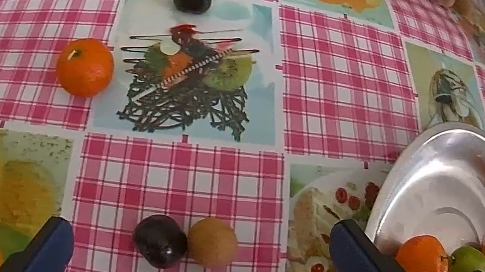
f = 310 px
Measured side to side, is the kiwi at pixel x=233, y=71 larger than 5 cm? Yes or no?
no
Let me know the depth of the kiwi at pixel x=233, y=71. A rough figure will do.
roughly 21 cm
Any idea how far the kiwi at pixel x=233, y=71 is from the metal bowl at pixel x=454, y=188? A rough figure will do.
roughly 21 cm
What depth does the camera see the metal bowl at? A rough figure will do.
roughly 19 cm
